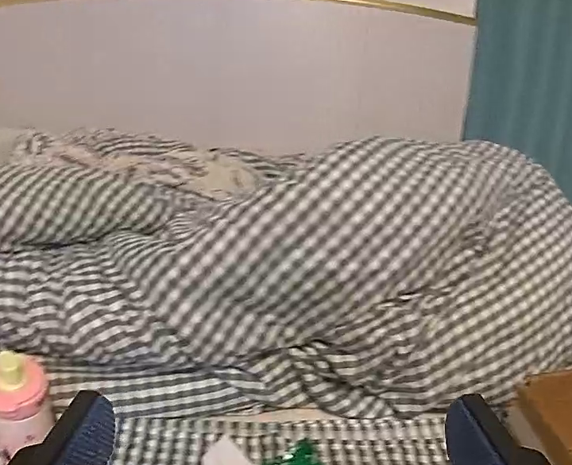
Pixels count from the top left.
Estimate the distance from the camera to point x=39, y=91. (Unit: meters)
1.24 m
What's the distance from my viewpoint to point x=107, y=225, in meters?
0.66 m
the depth at point x=179, y=106, in meters?
1.30 m
Point x=433, y=25 is less than 2 m from camera, true? (Y/N)
Y
